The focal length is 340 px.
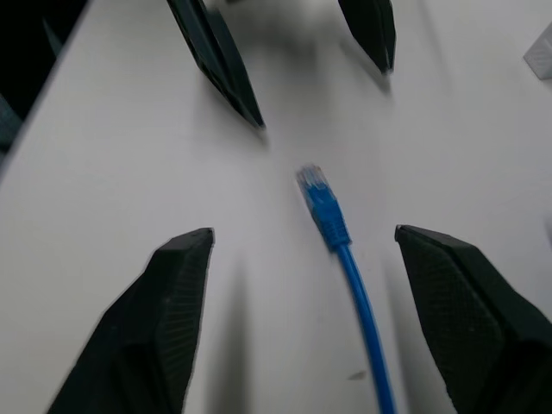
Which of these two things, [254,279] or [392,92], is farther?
[392,92]

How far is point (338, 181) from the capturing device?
154 mm

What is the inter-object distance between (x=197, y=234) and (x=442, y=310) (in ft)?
0.21

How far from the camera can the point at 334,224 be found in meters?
0.14

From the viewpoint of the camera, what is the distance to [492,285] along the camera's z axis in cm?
6.6

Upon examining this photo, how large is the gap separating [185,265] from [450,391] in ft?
0.21

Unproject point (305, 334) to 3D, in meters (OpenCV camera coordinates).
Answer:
(0.012, 0.047, 0.125)

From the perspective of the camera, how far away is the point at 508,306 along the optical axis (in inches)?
2.43

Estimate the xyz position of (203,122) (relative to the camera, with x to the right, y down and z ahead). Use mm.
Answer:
(-34, -42, 167)

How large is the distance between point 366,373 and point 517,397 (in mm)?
63

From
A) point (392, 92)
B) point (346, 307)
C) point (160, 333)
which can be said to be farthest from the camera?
point (392, 92)

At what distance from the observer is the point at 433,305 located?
8.0 cm

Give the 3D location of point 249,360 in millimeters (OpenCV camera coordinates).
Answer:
(-8, 55, 121)

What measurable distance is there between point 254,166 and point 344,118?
54 mm

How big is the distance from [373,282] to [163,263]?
3.45 inches

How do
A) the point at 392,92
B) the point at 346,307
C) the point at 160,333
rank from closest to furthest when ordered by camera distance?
1. the point at 160,333
2. the point at 346,307
3. the point at 392,92

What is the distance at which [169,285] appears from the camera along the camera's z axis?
6.8cm

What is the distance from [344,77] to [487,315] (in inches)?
6.07

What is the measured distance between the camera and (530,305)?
2.47 inches

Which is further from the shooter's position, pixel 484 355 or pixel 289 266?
pixel 289 266

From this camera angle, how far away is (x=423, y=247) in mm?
86

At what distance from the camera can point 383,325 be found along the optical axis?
0.12 meters

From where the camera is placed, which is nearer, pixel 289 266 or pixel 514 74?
pixel 289 266
